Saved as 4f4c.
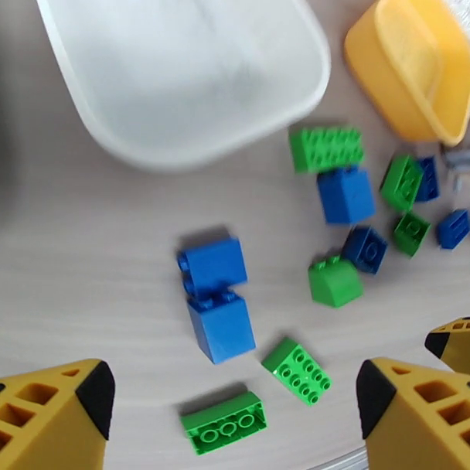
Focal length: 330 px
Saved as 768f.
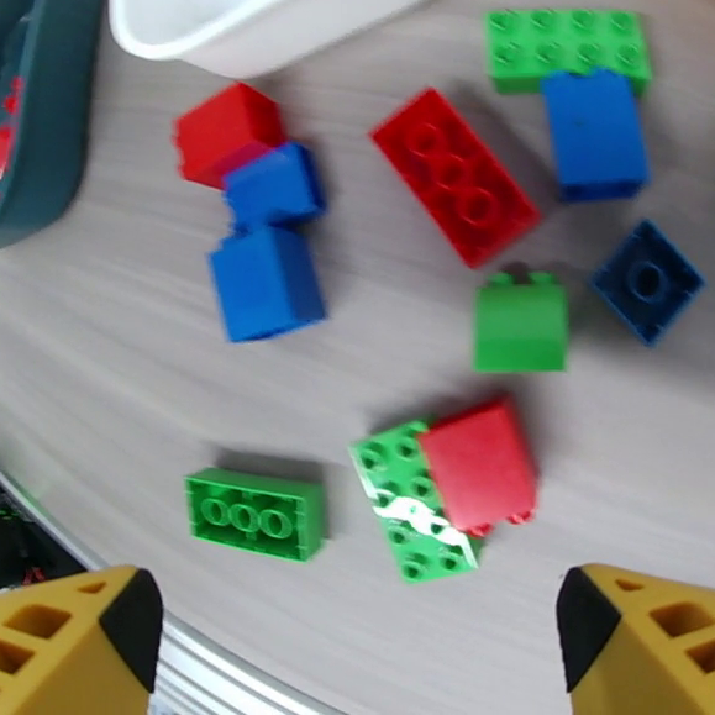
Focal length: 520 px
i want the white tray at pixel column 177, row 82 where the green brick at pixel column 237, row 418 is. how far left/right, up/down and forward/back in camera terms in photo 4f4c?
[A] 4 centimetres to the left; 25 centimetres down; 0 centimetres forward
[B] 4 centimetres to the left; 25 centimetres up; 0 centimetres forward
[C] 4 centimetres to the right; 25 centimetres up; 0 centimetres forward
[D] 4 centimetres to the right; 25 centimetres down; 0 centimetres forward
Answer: [D] 4 centimetres to the right; 25 centimetres down; 0 centimetres forward
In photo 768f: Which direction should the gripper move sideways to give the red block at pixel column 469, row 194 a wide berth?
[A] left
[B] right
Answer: [A] left
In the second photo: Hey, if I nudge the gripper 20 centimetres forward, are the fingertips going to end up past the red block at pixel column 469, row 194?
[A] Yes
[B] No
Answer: [A] Yes
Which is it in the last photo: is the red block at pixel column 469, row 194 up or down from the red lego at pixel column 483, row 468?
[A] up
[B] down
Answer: [A] up
